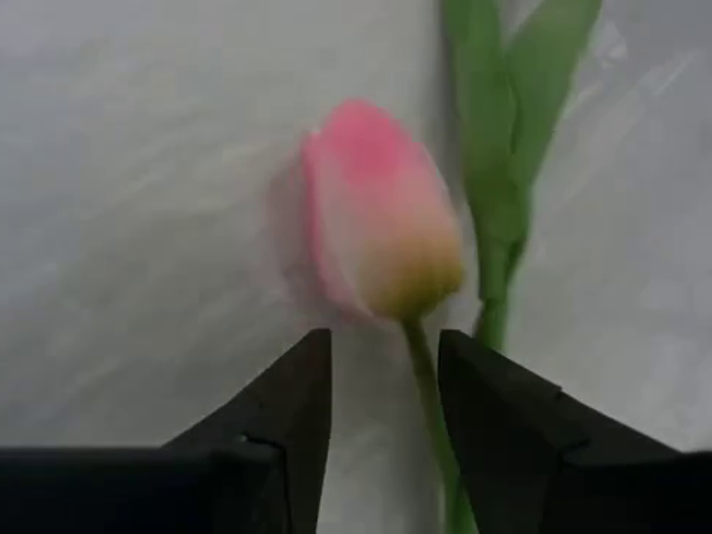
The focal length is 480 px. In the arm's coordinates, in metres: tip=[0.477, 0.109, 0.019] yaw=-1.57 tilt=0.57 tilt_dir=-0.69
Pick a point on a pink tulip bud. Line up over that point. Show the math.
Pink tulip bud: pixel (378, 223)
Where the gripper would land: (371, 352)
Error right in the image ≈ -0.004 m
Error up in the image ≈ 0.029 m
Image right, in the arm's axes = (cos(yaw), sin(yaw)) = (cos(-1.57), sin(-1.57)) = (0.001, -1.000)
Image up, in the arm's axes = (-sin(yaw), cos(yaw)) = (1.000, 0.001)
Move = error right × image right + error up × image up = -0.004 × (0.001, -1.000) + 0.029 × (1.000, 0.001) = (0.029, 0.004) m
New position = tip + move = (0.477, 0.109) + (0.029, 0.004) = (0.506, 0.113) m
Length of the move = √(0.029² + 0.004²) = 0.029 m
Already lined up (within 0.02 m)? 0.029 ≥ 0.02, so no
